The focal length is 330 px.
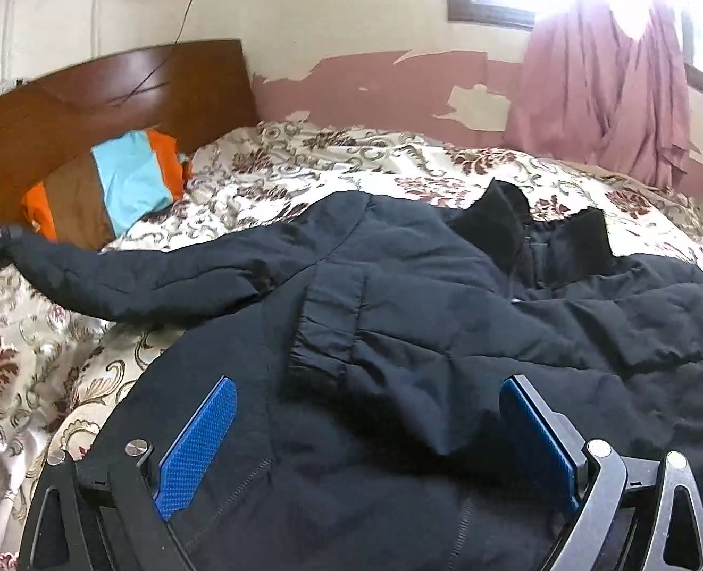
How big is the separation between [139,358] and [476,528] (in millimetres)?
268

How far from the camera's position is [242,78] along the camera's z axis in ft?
3.725

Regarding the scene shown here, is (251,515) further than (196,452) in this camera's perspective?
Yes

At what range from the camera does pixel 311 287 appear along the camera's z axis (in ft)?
0.777

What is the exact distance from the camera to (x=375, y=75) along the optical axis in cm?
104.1

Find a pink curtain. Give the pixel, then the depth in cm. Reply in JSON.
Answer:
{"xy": [602, 87], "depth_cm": 64.6}

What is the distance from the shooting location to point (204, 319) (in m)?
0.243

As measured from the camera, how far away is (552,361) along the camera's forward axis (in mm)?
208

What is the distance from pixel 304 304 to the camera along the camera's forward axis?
0.744 feet

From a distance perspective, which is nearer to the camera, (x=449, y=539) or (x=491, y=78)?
(x=449, y=539)

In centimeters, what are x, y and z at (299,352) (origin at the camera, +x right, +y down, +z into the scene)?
(-3.4, 4.3, 20.7)

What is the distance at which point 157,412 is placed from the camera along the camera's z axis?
16.7 centimetres

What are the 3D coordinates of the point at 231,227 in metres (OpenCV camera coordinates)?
(-0.242, -0.116, 0.620)

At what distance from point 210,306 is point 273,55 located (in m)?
1.366

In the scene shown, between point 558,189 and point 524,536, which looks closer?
point 524,536

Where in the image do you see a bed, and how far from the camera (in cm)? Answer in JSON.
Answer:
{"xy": [278, 162], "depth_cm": 97.1}

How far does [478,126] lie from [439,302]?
3.302 ft

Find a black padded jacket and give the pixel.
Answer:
[469, 353]

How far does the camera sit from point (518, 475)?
0.155 metres

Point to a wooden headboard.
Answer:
(97, 93)

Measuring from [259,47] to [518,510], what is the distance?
64.19 inches
